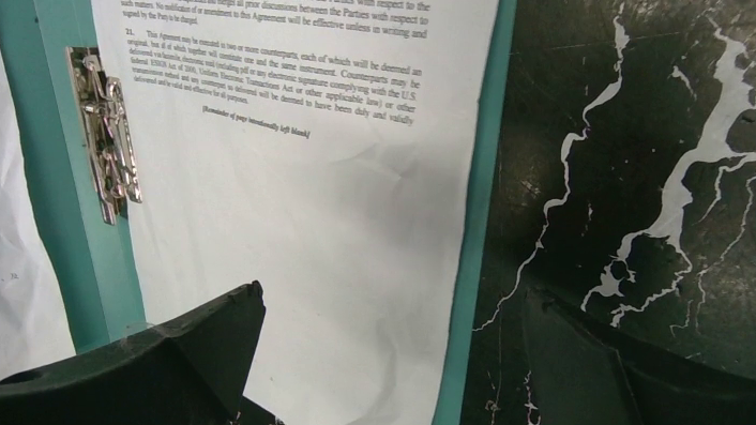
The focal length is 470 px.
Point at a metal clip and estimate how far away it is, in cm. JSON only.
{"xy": [99, 88], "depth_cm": 25.1}
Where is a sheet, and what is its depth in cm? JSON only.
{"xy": [303, 79], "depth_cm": 19.0}
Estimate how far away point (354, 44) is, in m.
0.17
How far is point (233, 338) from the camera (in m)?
0.12
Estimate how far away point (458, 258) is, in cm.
19.1
